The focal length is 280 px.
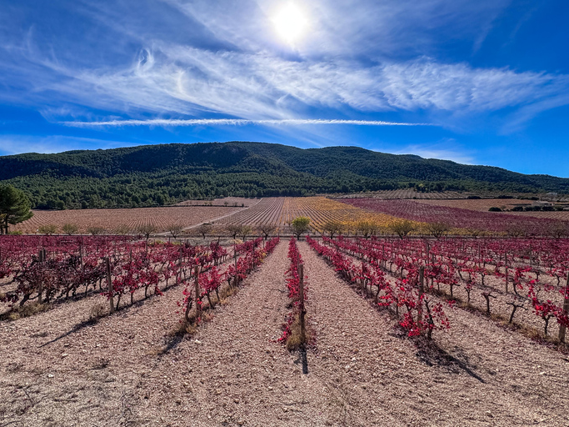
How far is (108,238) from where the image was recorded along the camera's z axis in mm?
37318

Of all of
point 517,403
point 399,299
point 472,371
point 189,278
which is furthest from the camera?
point 189,278

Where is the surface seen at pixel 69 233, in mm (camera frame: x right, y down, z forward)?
(-34830, 3417, 46197)

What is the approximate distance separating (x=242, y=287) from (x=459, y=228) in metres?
47.5

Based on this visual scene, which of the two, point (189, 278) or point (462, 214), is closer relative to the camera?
point (189, 278)

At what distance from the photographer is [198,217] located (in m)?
80.9

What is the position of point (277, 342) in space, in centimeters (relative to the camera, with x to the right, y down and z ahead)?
(-17, 352, 751)

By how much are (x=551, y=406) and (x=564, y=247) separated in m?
29.2

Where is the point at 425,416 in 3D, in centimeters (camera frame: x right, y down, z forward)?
(238, 343, 454)

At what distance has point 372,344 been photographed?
23.9 ft

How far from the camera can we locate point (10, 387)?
549cm

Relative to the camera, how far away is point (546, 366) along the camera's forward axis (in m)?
5.87

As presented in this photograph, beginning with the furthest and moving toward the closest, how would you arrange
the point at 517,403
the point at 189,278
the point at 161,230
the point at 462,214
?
the point at 462,214 → the point at 161,230 → the point at 189,278 → the point at 517,403

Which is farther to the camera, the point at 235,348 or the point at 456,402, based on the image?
the point at 235,348

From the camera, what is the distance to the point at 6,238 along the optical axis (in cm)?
2833

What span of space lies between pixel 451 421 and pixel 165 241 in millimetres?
40956

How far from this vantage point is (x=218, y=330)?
8343 mm

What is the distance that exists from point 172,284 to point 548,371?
1428 cm

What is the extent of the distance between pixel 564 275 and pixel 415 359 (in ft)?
46.1

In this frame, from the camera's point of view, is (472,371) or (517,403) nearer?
(517,403)

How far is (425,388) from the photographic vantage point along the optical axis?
5.36 metres

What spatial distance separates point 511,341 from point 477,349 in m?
1.23

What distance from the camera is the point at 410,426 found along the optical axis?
435 cm
